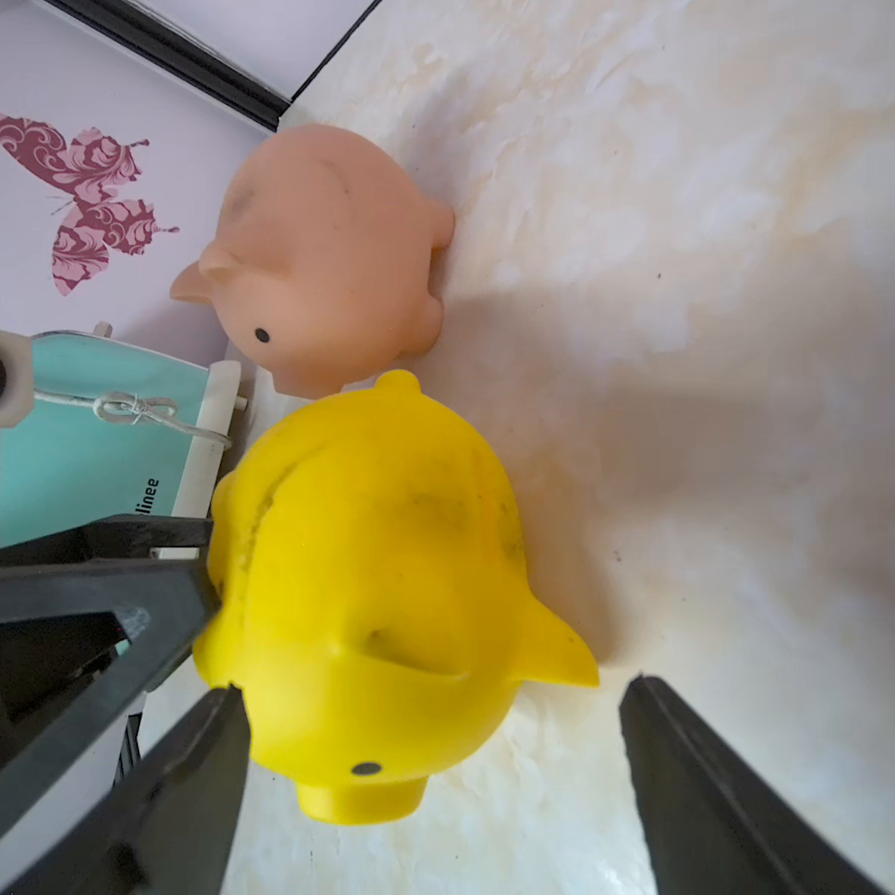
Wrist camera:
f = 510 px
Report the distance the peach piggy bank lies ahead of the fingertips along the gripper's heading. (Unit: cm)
16.5 cm
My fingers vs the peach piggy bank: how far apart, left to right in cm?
left by 4.5 cm
